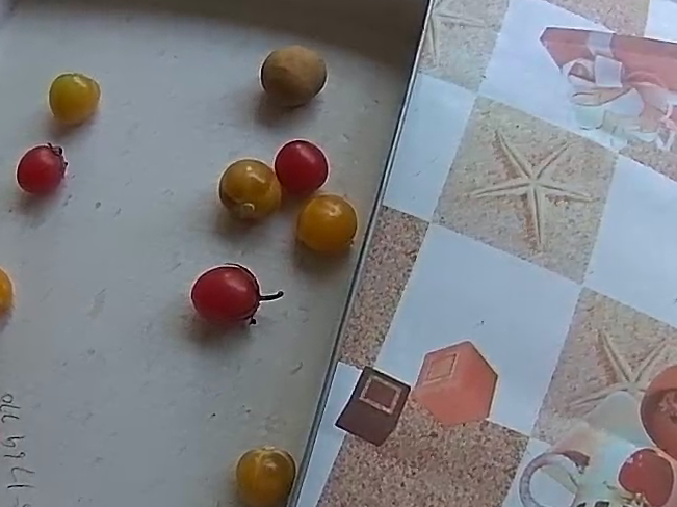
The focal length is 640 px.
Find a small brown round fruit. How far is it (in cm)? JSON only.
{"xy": [295, 73], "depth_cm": 23.0}
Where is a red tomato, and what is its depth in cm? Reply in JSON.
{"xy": [302, 166], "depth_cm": 23.0}
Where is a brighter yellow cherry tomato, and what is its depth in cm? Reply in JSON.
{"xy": [71, 96], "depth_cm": 23.7}
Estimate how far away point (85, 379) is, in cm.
23.9
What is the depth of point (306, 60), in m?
0.230
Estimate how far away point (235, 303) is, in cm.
22.3
